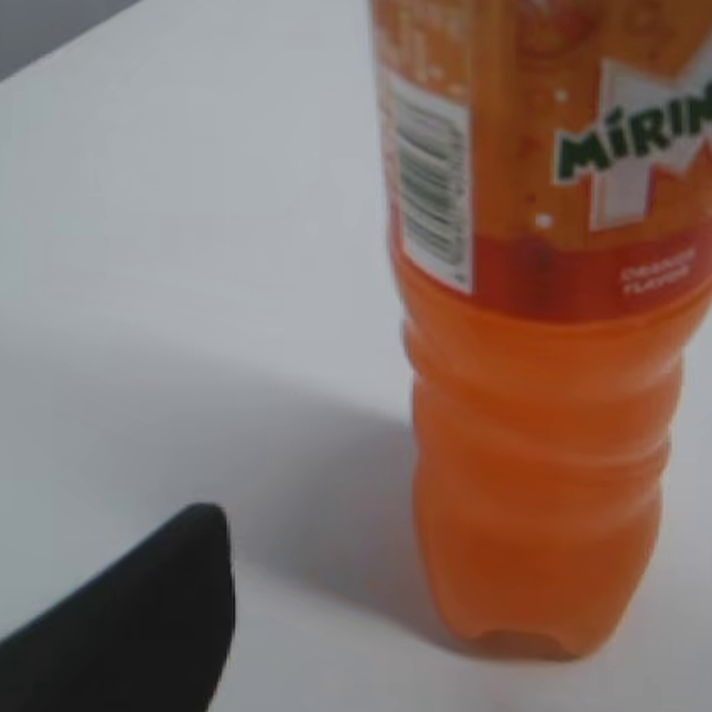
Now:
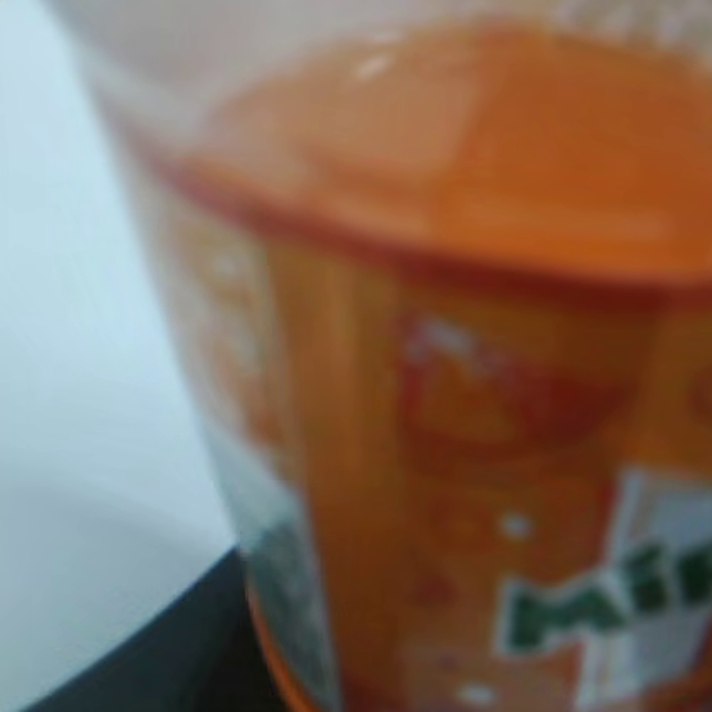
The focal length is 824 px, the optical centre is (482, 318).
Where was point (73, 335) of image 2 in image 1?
[205, 245]
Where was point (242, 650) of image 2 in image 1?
on the gripper
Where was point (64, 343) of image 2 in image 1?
[200, 251]
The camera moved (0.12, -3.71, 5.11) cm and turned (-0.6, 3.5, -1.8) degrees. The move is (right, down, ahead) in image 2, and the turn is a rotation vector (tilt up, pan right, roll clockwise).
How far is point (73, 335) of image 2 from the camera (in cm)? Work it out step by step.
Same point in image 1: (205, 245)
Lens distortion: small
With the camera's turn undone = (205, 245) rotated by (0.6, -3.5, 1.8) degrees = (150, 225)
Parallax in y = 225 - 335 = -110 px
Pixels from centre = 225 - 318 = -93 px
Depth = (focal length * move down - pixels from centre * move ahead) / parallax = (824 * (-3.71) - (-93) * 5.11) / (-110) = (-3057.04 - (-475.23)) / (-110) = -2581.81 / (-110) = 23.5 cm
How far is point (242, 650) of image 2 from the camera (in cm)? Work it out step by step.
Same point in image 1: it moves with the camera, so can't triangulate
Estimated depth: about 8.6 cm
